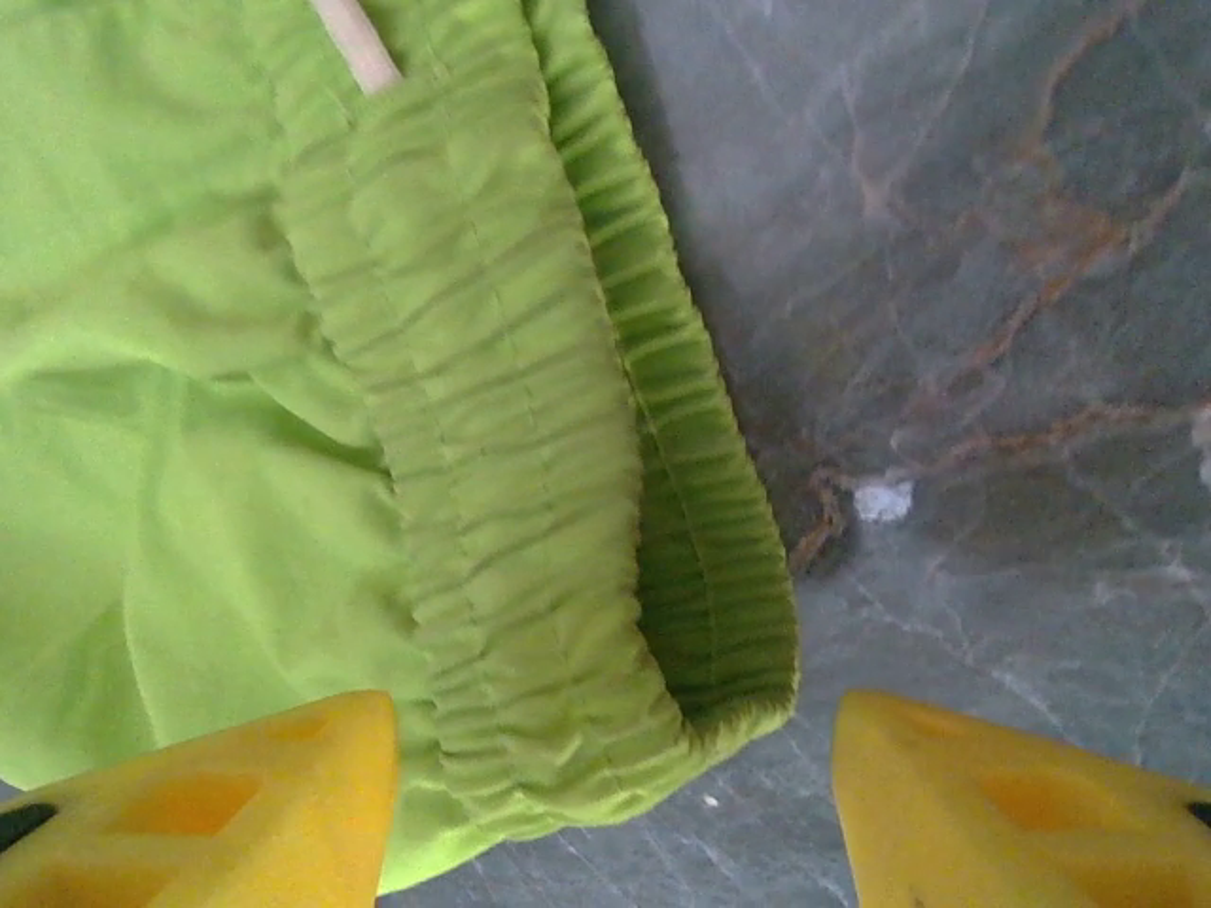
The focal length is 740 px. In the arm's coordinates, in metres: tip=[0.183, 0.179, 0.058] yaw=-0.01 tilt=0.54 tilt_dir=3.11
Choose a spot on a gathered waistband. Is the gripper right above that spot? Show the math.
Gathered waistband: pixel (511, 473)
Going straight down, the gripper lands at: (626, 712)
Gap right in the image ≈ -0.023 m
Gap up in the image ≈ 0.025 m
Image right, in the arm's axes = (cos(yaw), sin(yaw)) = (cos(-0.01), sin(-0.01)) = (1.000, -0.010)
Image up, in the arm's axes = (-sin(yaw), cos(yaw)) = (0.010, 1.000)
Move = gap right × image right + gap up × image up = -0.023 × (1.000, -0.010) + 0.025 × (0.010, 1.000) = (-0.023, 0.025) m
Goal = tip + move = (0.183, 0.179) + (-0.023, 0.025) = (0.160, 0.204) m
Distance to move = √((-0.023)² + 0.025²) = 0.034 m
Lined up (within 0.02 m)? 0.034 ≥ 0.02, so no
